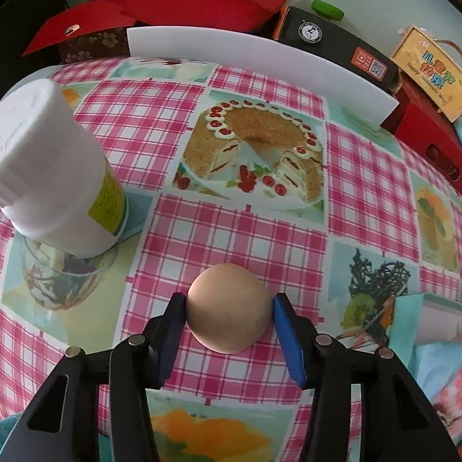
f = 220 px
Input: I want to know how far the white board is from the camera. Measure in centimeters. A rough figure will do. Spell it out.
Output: Twenty-two centimetres.
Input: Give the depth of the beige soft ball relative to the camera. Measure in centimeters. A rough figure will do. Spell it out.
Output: Eleven centimetres.
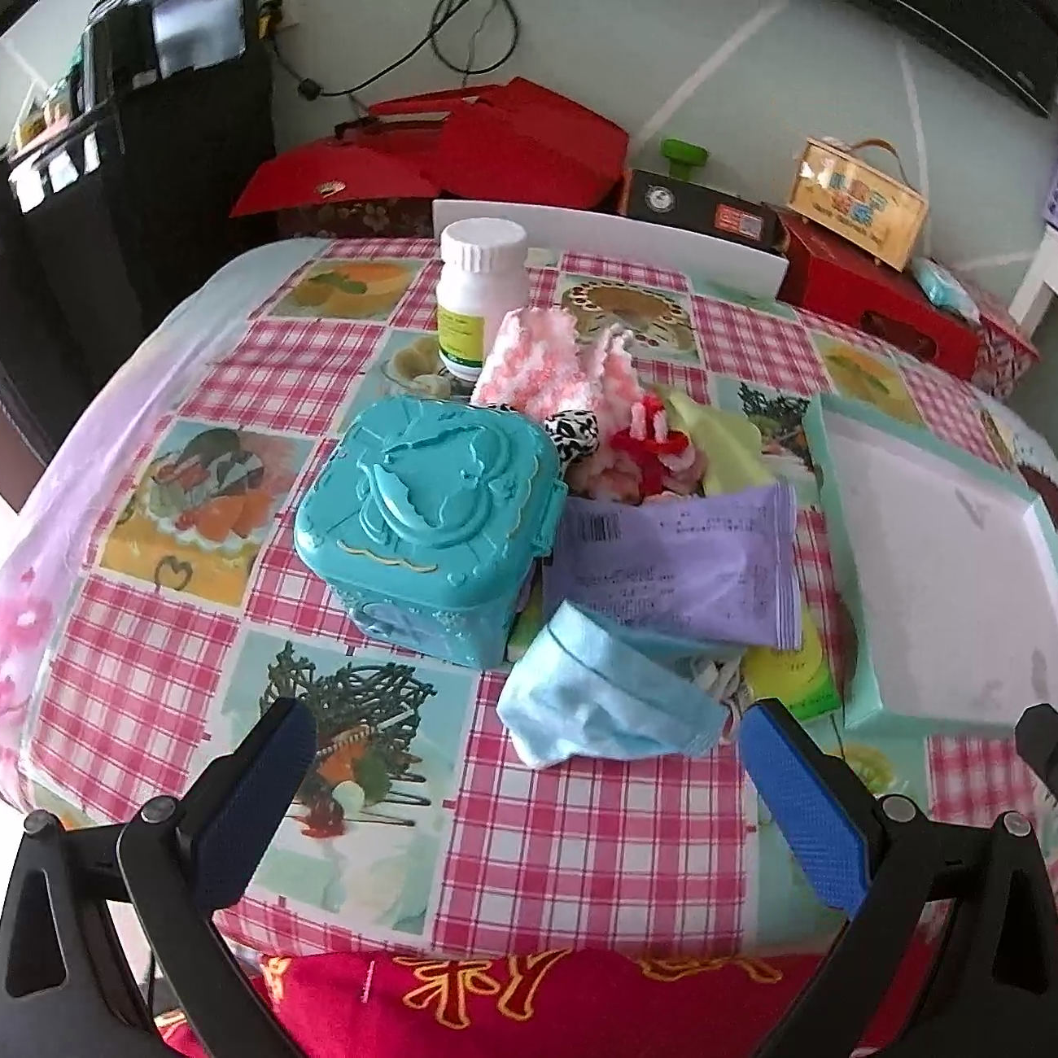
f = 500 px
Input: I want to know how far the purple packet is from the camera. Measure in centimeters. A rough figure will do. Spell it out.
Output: Eighteen centimetres.
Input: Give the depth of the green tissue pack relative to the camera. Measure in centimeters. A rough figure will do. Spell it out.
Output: Nineteen centimetres.
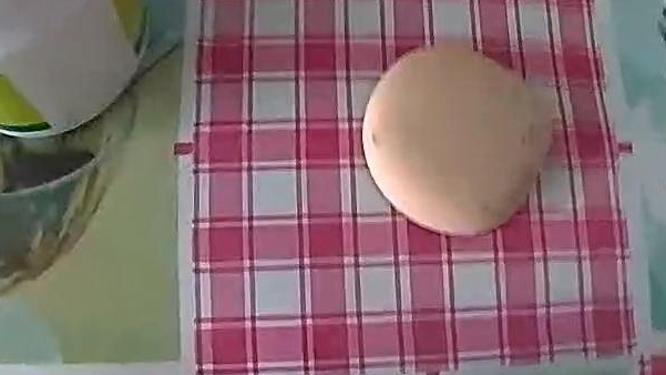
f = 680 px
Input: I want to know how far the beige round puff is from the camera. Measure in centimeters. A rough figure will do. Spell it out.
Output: Seventeen centimetres.
